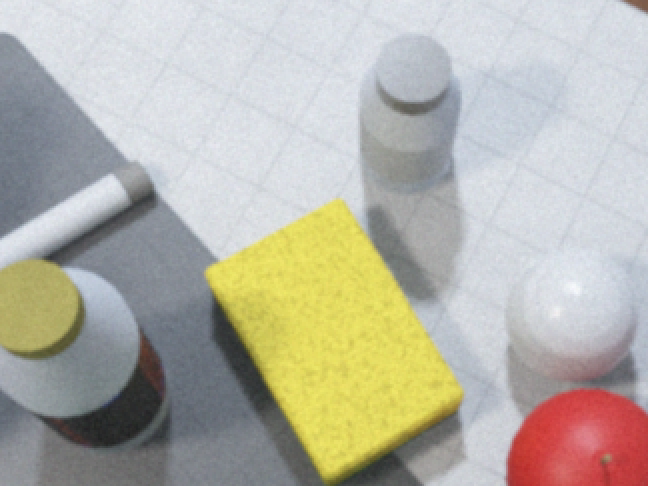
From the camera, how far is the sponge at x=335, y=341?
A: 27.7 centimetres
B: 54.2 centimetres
B: 54.2 centimetres

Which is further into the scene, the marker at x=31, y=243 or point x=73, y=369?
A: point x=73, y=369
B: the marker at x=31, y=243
B: the marker at x=31, y=243

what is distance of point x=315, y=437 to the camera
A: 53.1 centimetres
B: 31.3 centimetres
A: 53.1 centimetres

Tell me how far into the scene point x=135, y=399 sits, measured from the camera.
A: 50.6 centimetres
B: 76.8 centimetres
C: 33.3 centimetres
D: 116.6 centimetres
A: 50.6 centimetres

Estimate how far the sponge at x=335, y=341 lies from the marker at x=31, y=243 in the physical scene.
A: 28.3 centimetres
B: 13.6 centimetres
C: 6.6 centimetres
B: 13.6 centimetres

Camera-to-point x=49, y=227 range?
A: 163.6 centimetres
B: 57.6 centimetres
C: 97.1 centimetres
B: 57.6 centimetres

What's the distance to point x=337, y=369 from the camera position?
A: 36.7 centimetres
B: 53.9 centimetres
B: 53.9 centimetres

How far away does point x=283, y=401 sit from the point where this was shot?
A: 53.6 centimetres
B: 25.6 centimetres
A: 53.6 centimetres

